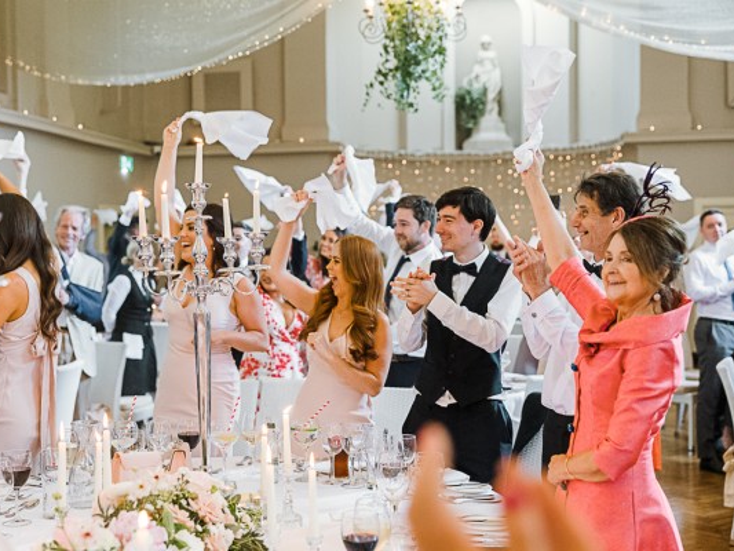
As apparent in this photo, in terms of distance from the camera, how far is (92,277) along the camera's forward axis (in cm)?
641

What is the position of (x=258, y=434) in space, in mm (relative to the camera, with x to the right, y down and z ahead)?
(-304, 445, 2800)

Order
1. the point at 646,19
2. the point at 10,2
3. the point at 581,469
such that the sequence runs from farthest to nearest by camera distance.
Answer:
1. the point at 10,2
2. the point at 646,19
3. the point at 581,469

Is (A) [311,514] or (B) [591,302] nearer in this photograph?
(A) [311,514]

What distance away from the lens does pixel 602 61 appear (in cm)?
1182

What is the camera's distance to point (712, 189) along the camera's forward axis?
419 inches

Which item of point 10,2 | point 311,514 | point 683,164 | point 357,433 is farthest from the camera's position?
point 683,164

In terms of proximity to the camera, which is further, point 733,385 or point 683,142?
point 683,142

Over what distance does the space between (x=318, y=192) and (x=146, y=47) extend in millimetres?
1148

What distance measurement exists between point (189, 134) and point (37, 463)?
8.83 m

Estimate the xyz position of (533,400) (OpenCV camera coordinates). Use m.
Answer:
(0.58, 0.44, 3.51)

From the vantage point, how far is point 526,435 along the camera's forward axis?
349cm

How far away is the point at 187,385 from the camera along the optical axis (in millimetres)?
3904

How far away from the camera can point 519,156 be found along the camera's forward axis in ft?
8.68

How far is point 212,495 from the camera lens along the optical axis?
178 centimetres

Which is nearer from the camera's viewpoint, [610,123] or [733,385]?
[733,385]

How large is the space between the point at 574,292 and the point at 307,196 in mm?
1510

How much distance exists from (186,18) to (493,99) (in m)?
7.70

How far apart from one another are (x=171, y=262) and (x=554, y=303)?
115cm

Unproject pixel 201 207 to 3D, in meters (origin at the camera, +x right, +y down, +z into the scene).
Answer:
(-0.42, -0.17, 2.54)

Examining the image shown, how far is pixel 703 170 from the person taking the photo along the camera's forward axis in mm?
10683

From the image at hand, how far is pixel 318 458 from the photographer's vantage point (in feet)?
9.93

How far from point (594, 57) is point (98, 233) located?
6.07m
